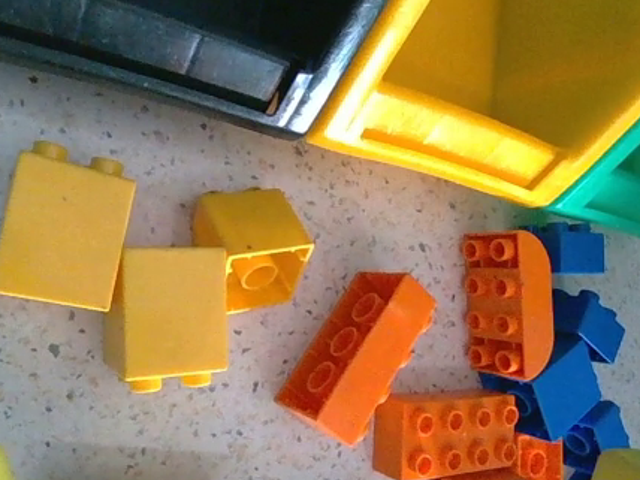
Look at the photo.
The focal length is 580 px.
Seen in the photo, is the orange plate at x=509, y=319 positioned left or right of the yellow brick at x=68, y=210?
right
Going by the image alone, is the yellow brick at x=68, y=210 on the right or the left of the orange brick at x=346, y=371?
left
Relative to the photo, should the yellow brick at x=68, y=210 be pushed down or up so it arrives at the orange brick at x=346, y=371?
down
